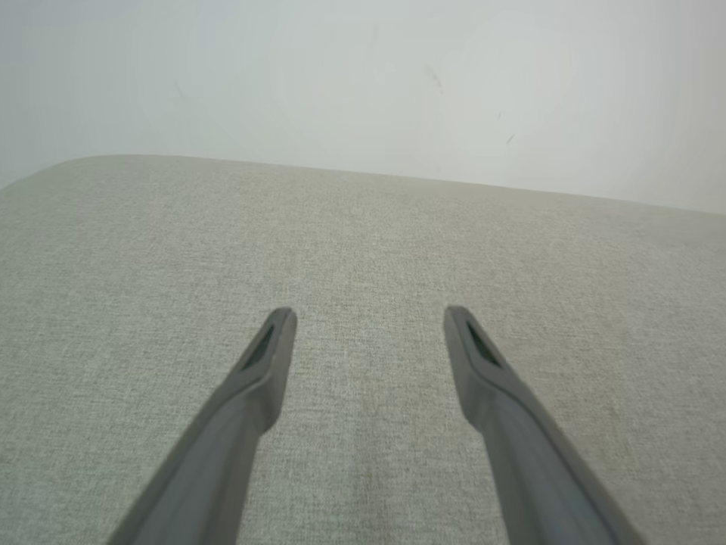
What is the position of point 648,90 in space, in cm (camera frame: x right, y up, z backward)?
(48.1, 30.7, -60.6)

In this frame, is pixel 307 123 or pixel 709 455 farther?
pixel 307 123

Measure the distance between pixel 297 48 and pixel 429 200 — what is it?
38.5 cm

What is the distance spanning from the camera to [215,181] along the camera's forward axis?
1.166 feet

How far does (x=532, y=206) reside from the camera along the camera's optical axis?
0.38 meters

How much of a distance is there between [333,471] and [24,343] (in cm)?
17.2

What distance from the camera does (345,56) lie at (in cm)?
57.1

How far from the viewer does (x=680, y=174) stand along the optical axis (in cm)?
69.8

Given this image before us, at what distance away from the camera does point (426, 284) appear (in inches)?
9.65

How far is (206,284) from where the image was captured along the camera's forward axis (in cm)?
22.7

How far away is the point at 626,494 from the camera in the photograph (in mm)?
161

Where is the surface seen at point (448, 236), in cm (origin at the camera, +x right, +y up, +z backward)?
(6.7, 2.8, -29.7)

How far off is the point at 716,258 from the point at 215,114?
2.292 ft

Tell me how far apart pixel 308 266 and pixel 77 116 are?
2.163 ft

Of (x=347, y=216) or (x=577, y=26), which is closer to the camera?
(x=347, y=216)

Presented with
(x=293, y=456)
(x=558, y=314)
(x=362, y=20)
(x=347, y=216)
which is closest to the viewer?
(x=293, y=456)

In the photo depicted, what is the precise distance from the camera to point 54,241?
25.4 centimetres

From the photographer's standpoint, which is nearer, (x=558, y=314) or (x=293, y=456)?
(x=293, y=456)

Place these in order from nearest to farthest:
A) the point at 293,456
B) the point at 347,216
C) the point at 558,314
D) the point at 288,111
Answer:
the point at 293,456 → the point at 558,314 → the point at 347,216 → the point at 288,111

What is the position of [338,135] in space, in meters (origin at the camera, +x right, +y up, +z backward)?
(-0.046, 0.241, -0.645)

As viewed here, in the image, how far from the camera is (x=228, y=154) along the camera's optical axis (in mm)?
662

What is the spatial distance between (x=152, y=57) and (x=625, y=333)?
71.6 cm

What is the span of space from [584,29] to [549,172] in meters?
0.24
